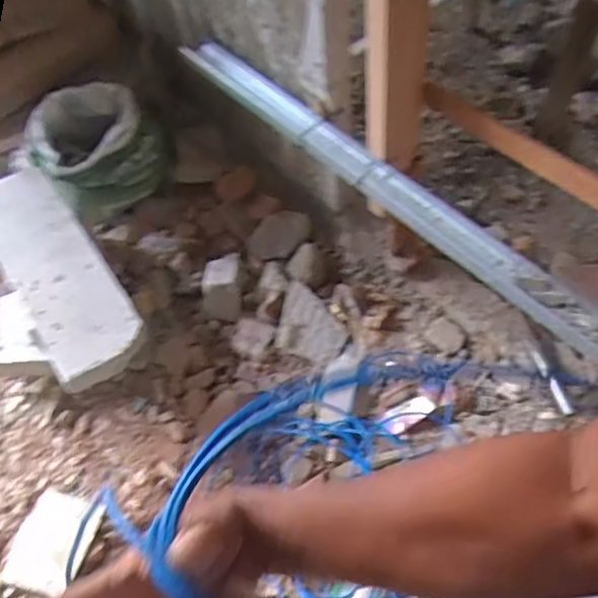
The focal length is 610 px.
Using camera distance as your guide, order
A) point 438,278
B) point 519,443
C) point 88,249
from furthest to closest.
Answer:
point 438,278
point 88,249
point 519,443

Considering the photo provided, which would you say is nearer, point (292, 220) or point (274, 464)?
point (274, 464)

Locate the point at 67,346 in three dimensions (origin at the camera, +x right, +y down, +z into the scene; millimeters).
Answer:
(-468, 95, 1226)

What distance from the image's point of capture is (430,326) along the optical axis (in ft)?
4.75

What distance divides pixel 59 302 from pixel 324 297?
63.7 cm

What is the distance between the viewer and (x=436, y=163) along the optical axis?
66.08 inches

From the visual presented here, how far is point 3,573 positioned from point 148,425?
407 mm

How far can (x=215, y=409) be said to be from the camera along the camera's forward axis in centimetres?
143.1

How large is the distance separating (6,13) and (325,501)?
57.57 inches

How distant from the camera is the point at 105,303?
50.46 inches

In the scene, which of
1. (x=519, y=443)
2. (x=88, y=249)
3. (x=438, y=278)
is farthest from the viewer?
(x=438, y=278)

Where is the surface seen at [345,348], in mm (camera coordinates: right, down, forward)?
(112, 119, 1474)

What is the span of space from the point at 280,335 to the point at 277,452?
0.909ft

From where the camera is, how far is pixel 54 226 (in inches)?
53.67

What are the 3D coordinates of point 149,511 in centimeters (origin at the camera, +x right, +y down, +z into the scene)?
(-32.5, 46.1, 131.7)

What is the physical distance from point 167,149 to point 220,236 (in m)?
0.29

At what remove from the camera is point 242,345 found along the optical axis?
4.837 ft

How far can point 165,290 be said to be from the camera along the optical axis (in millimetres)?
1555

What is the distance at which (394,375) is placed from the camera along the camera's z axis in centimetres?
141.8

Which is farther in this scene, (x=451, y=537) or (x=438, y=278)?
(x=438, y=278)

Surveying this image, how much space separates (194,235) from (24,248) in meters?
0.44

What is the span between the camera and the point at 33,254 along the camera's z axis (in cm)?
130.7

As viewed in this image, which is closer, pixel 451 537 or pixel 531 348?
pixel 451 537
